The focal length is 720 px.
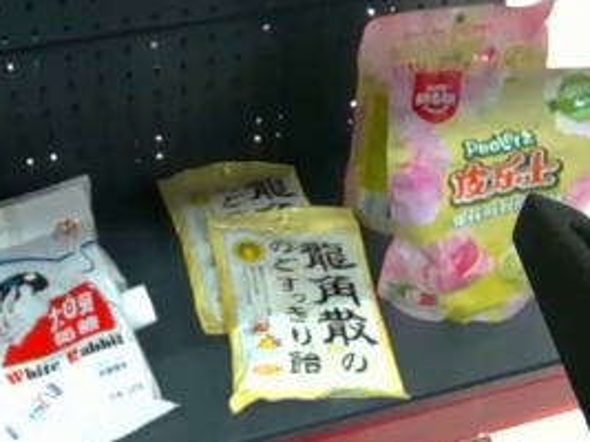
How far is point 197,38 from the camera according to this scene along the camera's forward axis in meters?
0.61

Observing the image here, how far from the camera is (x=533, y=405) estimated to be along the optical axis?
59.8cm

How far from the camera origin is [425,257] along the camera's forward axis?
576 mm

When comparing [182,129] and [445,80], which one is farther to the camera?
[182,129]

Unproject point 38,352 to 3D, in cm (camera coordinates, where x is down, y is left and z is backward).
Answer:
(9.6, 18.6, -49.9)

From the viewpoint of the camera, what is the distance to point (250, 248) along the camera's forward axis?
609 millimetres

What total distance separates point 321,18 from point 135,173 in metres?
0.22

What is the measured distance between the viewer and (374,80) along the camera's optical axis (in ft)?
1.85

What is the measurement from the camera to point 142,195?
0.68 metres

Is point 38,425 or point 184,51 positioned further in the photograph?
point 184,51

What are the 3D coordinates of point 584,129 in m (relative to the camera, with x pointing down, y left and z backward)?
(-0.063, -0.199, -0.545)

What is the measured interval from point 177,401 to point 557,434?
0.64 meters

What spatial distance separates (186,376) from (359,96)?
0.26 meters

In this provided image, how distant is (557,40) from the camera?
729 mm

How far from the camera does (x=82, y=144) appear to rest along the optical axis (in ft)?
2.06

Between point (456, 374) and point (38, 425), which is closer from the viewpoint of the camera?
point (38, 425)

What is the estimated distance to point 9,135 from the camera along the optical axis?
1.954 feet

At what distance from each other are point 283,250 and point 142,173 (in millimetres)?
163

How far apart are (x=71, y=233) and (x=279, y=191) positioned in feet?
0.66

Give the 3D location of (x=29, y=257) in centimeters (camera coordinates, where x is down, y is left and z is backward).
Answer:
(2.9, 20.9, -54.3)

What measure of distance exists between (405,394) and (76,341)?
9.82 inches
